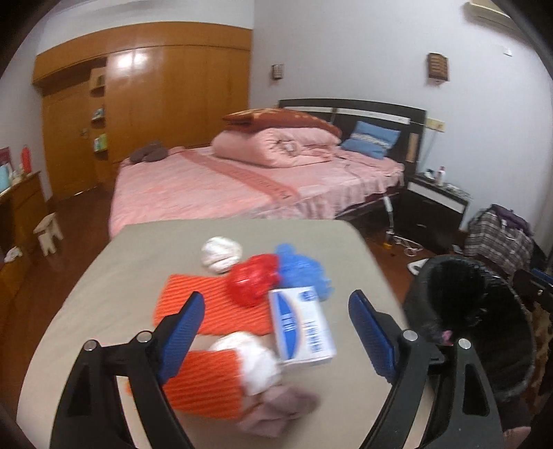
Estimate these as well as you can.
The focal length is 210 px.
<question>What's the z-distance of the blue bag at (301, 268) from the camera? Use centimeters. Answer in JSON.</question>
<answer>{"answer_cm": 28.6}</answer>
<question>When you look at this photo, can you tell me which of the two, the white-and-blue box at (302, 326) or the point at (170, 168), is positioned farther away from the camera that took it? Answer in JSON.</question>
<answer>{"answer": "point at (170, 168)"}</answer>
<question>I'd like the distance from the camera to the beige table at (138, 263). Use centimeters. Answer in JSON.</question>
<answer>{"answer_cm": 32.5}</answer>
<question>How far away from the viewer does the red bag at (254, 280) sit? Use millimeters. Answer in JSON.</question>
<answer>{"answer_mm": 242}</answer>
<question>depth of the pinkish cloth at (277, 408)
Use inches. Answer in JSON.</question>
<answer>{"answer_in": 5.4}</answer>
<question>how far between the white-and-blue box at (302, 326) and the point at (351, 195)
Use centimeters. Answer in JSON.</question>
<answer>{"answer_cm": 100.5}</answer>
